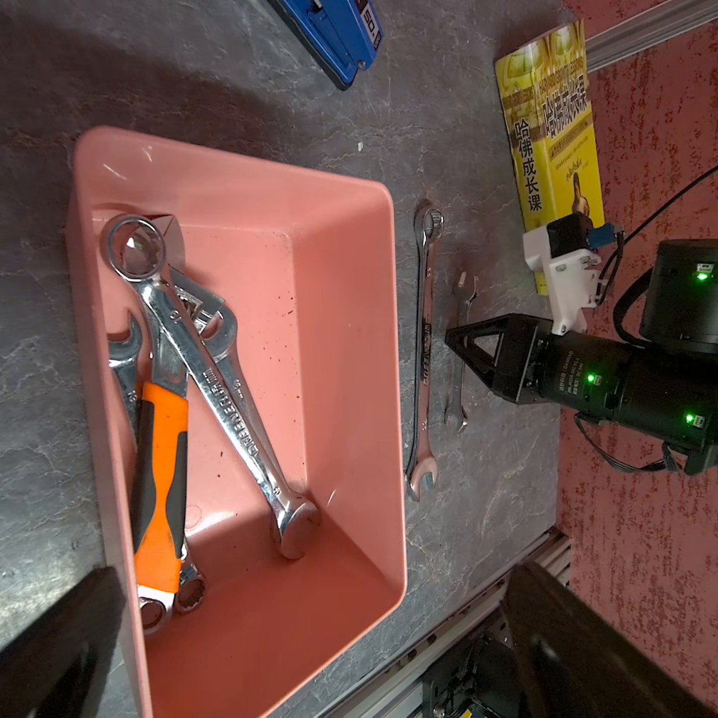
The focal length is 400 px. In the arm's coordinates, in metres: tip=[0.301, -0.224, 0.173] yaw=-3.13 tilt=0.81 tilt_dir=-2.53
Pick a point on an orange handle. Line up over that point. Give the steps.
Orange handle: pixel (161, 472)
Going straight down, the gripper lands at: (122, 446)
Offset right in the image ≈ 0.014 m
Offset up in the image ≈ -0.011 m
Image right, in the arm's axes = (cos(yaw), sin(yaw)) = (cos(-3.13), sin(-3.13)) = (-1.000, -0.012)
Image up, in the arm's axes = (-sin(yaw), cos(yaw)) = (0.012, -1.000)
Move = offset right × image right + offset up × image up = 0.014 × (-1.000, -0.012) + (-0.011) × (0.012, -1.000) = (-0.014, 0.011) m
New position = tip + move = (0.301, -0.224) + (-0.014, 0.011) = (0.287, -0.213) m
Distance to move = √((-0.014)² + 0.011²) = 0.018 m
Already lined up (within 0.02 m)? 0.018 < 0.02, so yes
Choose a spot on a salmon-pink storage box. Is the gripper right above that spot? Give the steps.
Salmon-pink storage box: pixel (304, 312)
Going straight down, the gripper lands at: (122, 446)
Offset right in the image ≈ 0.120 m
Offset up in the image ≈ 0.071 m
Image right, in the arm's axes = (cos(yaw), sin(yaw)) = (cos(-3.13), sin(-3.13)) = (-1.000, -0.012)
Image up, in the arm's axes = (-sin(yaw), cos(yaw)) = (0.012, -1.000)
Move = offset right × image right + offset up × image up = 0.120 × (-1.000, -0.012) + 0.071 × (0.012, -1.000) = (-0.119, -0.072) m
New position = tip + move = (0.301, -0.224) + (-0.119, -0.072) = (0.182, -0.296) m
Distance to move = √((-0.119)² + (-0.072)²) = 0.139 m
Lined up (within 0.02 m)? 0.139 ≥ 0.02, so no
